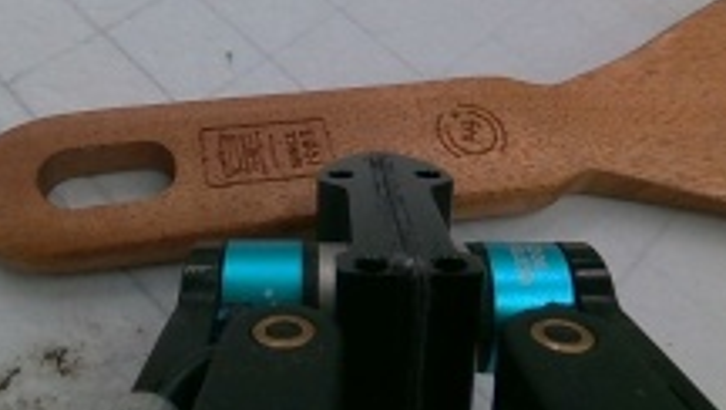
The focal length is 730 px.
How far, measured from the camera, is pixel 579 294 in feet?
0.259

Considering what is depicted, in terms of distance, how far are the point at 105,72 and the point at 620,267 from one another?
94 millimetres

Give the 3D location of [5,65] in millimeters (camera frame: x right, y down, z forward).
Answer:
(-62, -24, 120)

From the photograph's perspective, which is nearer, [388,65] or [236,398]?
[236,398]

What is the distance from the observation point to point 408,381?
0.249ft

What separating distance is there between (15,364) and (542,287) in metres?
0.070

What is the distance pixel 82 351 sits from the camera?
0.099m

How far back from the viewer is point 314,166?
0.115 m

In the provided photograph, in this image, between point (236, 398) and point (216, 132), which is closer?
point (236, 398)

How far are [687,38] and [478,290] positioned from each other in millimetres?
100

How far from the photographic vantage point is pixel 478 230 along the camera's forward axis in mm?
122

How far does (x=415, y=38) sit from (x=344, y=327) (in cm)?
8.2

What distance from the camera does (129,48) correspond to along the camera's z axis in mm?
127

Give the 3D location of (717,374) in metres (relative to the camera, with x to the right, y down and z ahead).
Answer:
(0.055, 0.026, 0.118)

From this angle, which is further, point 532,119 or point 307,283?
point 532,119

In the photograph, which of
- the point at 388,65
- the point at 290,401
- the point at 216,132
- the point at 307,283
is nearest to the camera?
the point at 290,401

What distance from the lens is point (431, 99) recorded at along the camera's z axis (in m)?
0.125

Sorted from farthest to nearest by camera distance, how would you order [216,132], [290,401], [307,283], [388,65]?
[388,65]
[216,132]
[307,283]
[290,401]

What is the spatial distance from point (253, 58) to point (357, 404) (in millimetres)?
76

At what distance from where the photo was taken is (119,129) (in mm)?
111

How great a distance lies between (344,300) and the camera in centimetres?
7.5

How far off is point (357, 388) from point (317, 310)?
0.038ft

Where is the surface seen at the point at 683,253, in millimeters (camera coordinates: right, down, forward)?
(54, 8, 129)
